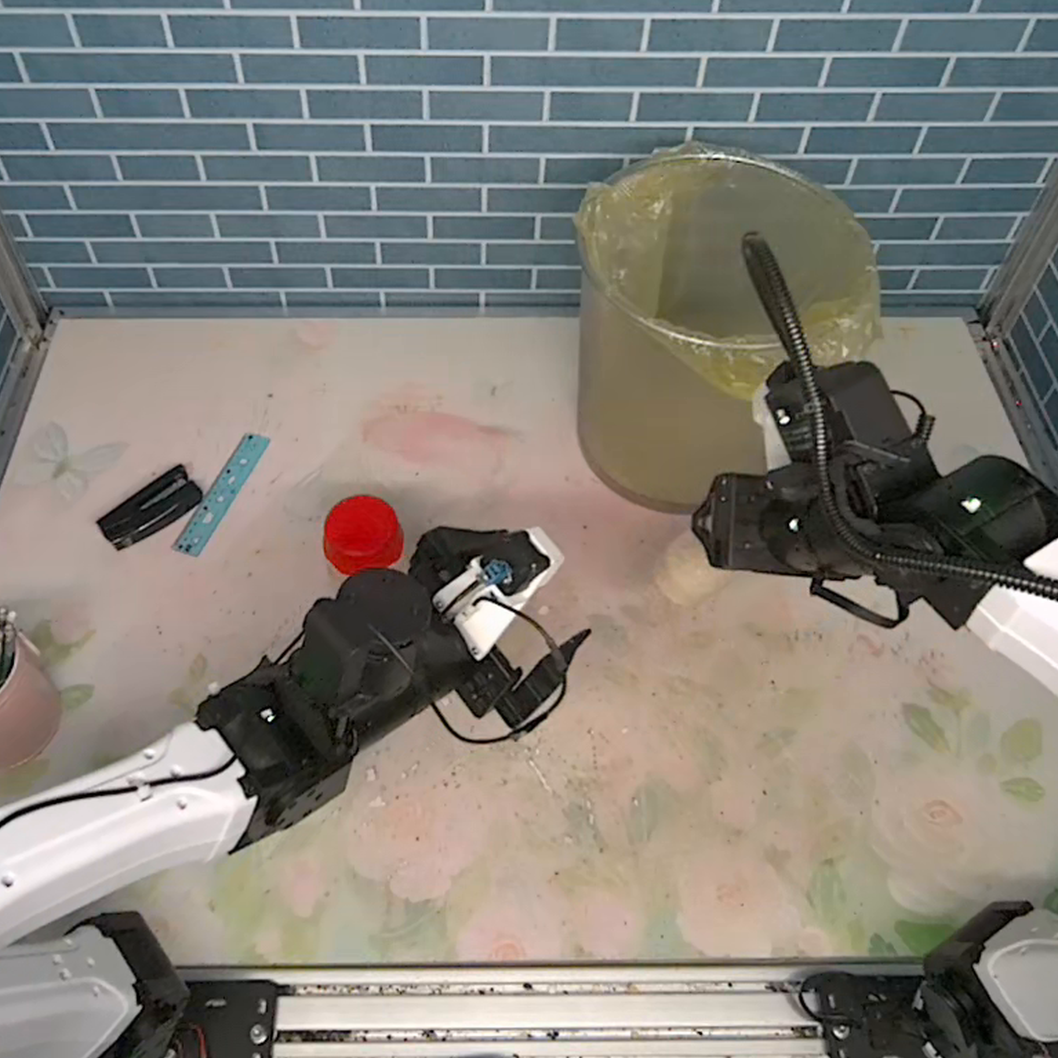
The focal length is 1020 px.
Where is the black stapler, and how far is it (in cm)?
(166, 498), 103.0 cm
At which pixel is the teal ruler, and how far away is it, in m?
(228, 487), 1.074 m
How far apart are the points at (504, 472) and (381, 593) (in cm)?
49.8
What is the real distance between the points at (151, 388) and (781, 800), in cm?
78.3
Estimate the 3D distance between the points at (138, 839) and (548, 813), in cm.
44.1
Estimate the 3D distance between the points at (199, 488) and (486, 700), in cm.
47.8
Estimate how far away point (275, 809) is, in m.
0.583
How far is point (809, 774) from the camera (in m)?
0.884
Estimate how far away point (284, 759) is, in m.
0.585
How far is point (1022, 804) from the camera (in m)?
0.871
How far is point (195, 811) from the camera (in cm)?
53.6
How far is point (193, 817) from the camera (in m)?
0.535
